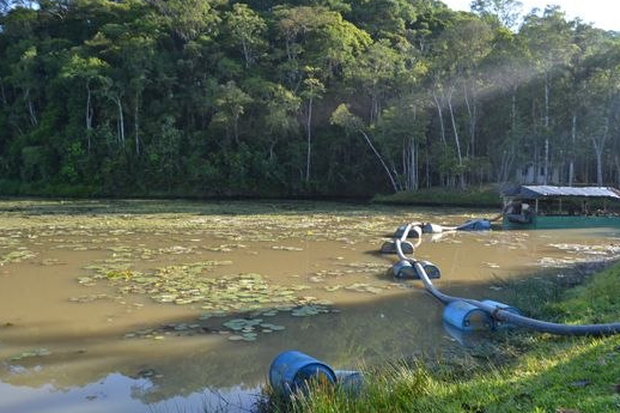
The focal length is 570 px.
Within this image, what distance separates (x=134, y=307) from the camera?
9019mm

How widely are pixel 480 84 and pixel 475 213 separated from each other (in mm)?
10533

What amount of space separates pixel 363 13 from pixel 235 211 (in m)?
29.1

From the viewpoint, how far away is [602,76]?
3286 cm

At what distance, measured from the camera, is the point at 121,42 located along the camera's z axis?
43.6 metres

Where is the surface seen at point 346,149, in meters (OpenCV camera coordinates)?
(2.80, -4.43, 43.89)

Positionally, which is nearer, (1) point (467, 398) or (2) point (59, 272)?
(1) point (467, 398)

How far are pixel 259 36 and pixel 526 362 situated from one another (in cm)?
4163

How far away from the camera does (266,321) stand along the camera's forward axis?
832cm

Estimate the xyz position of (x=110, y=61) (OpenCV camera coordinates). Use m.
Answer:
(-15.86, -11.53, 44.91)

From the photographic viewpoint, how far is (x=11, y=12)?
175ft

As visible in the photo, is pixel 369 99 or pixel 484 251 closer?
pixel 484 251

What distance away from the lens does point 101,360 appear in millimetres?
6641

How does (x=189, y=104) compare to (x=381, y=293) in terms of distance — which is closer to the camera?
(x=381, y=293)

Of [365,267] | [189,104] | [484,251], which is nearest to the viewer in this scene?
[365,267]

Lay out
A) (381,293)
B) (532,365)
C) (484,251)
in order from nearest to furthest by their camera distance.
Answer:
(532,365)
(381,293)
(484,251)

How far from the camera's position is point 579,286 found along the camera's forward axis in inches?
404

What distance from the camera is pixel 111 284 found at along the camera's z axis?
10685 mm

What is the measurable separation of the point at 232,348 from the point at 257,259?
6900mm

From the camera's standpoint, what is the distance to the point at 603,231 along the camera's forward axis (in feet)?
71.7

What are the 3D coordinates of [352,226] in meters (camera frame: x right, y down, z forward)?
(1.60, 0.76, 21.50)

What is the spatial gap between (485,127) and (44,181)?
109 feet

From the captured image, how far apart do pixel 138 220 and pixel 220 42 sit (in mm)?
25900
